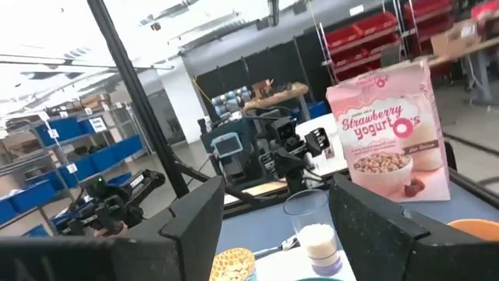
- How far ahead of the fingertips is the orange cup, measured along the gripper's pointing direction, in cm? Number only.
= 18
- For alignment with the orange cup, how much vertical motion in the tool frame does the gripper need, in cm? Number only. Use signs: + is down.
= 18
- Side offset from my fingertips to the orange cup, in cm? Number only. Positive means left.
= -31
